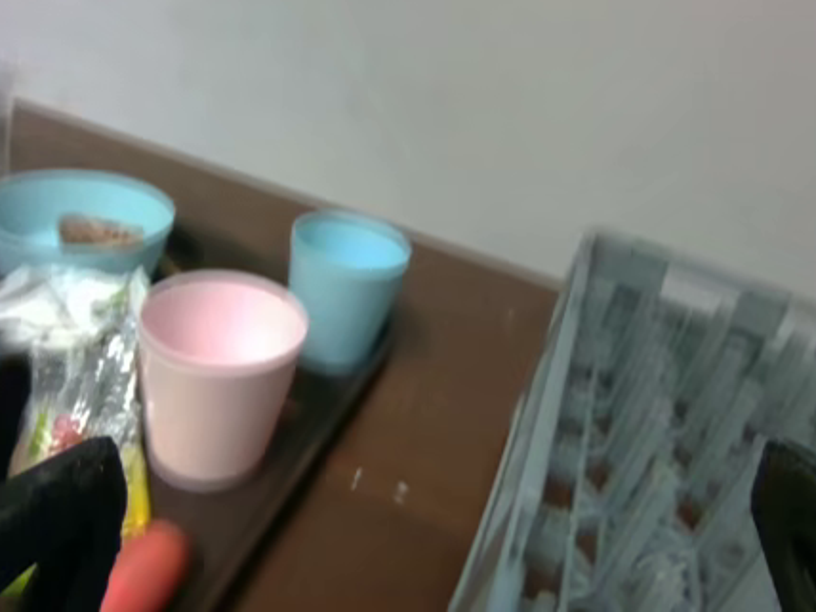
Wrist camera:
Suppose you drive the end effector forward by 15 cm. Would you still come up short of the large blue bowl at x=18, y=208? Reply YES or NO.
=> YES
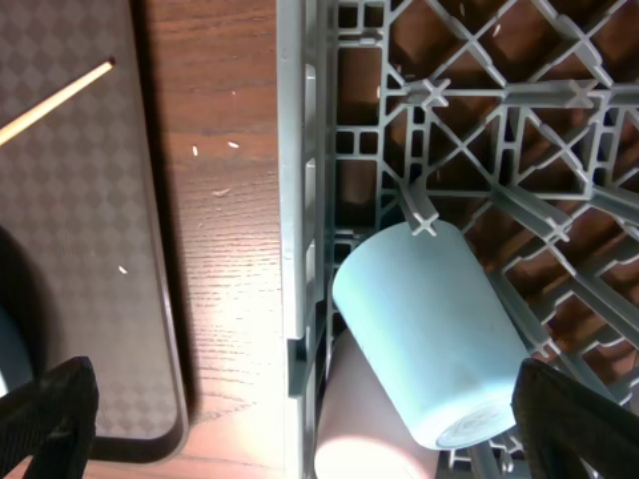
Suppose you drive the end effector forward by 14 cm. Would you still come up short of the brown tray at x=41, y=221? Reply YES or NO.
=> YES
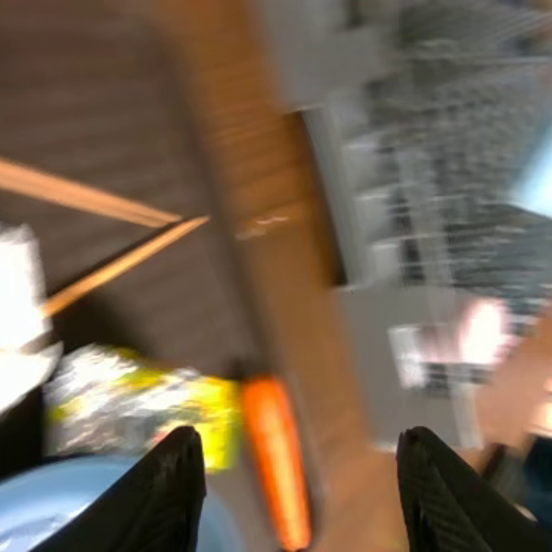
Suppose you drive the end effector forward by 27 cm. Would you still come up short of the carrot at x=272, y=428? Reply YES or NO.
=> NO
